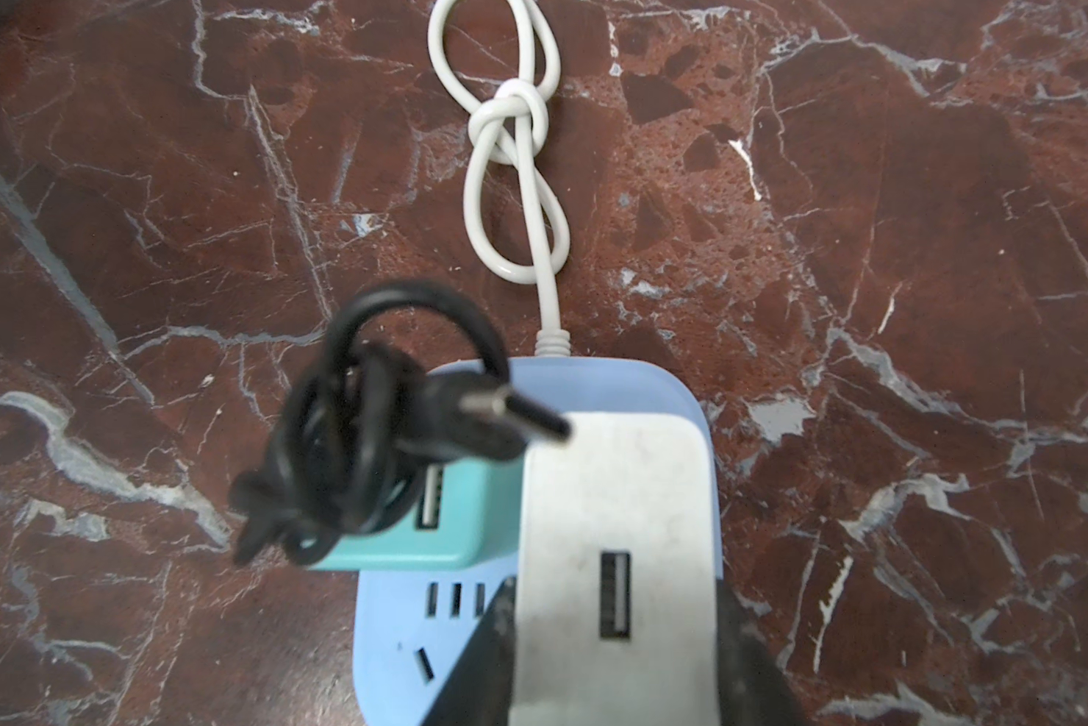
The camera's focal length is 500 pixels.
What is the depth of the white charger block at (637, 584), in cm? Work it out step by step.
True span ~ 3.2 cm
Endpoints: (517, 584), (714, 584)
Span in the image = 714 - 517 = 197 px
Distance = focal length * true span / span in the image = 500 * 3.2 / 197 = 8.1 cm
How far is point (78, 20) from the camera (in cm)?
24.5
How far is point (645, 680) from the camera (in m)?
0.076
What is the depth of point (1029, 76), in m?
0.199
